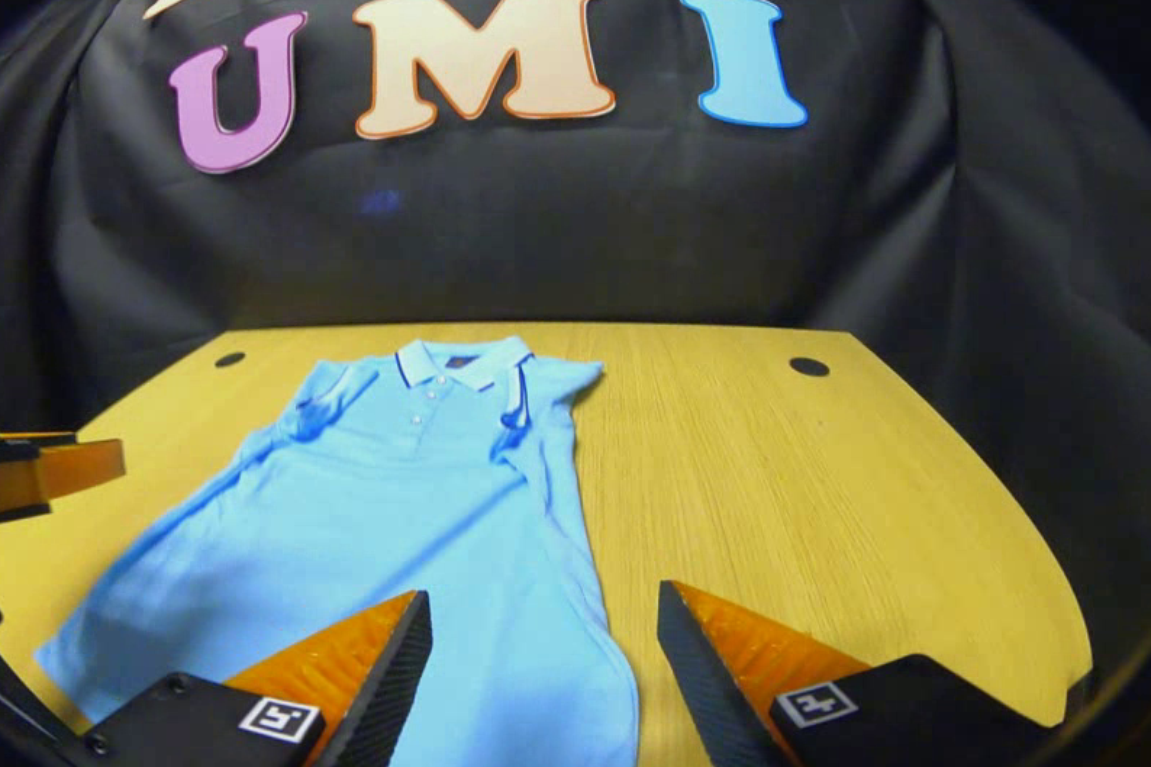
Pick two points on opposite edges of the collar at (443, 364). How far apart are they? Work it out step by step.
True span ≈ 15.0 cm
Edge pixels: (399, 366), (519, 363)
Apparent span = √((519 − 399)² + (366 − 363)²) = 120 px
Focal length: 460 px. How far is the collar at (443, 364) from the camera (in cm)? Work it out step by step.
Distance = focal length × true span ÷ apparent span = 460 × 15.0 ÷ 120 = 57.5 cm
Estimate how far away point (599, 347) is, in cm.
59.7
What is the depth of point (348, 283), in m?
0.656
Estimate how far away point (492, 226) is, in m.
0.605
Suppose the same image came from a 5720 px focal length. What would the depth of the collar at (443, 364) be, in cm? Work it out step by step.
Distance = focal length × true span ÷ apparent span = 5720 × 15.0 ÷ 120 = 715.0 cm
